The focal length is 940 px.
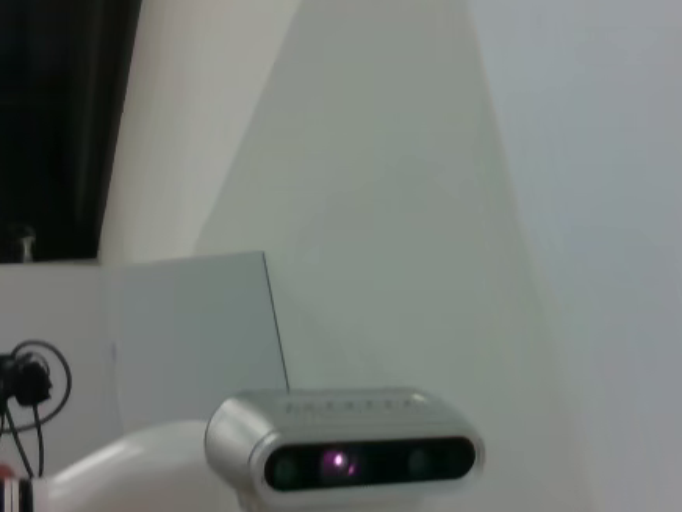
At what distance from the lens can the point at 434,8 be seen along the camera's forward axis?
50.49 inches

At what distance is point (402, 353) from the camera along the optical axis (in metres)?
1.52

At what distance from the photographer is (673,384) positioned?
73.4 cm

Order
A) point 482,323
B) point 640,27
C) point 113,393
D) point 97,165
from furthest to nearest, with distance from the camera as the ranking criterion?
point 97,165 → point 113,393 → point 482,323 → point 640,27

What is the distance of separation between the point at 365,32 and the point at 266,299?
2.811 ft

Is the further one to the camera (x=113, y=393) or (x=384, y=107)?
(x=113, y=393)

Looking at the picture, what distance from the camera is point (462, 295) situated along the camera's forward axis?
1.31 meters

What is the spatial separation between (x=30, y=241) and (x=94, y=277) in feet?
11.15

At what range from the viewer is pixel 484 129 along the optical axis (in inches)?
46.85

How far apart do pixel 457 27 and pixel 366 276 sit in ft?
1.76

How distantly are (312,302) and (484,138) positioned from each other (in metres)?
0.81

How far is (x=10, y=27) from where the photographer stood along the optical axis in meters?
4.71

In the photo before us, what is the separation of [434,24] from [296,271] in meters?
0.82

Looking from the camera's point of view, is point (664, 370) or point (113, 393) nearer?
point (664, 370)

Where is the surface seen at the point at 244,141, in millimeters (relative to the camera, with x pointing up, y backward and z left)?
(272, -2288, 229)

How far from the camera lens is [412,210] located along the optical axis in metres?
1.43

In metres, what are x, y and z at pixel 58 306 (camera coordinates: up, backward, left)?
(-0.112, -2.140, 0.625)

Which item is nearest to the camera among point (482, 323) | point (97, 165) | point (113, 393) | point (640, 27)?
point (640, 27)

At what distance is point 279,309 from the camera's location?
2.14 metres

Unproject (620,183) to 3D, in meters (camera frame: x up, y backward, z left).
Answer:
(0.059, -0.775, -0.230)

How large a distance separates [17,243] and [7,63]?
0.98 metres

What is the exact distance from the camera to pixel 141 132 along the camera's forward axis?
372.8 cm

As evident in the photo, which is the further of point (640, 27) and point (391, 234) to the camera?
point (391, 234)
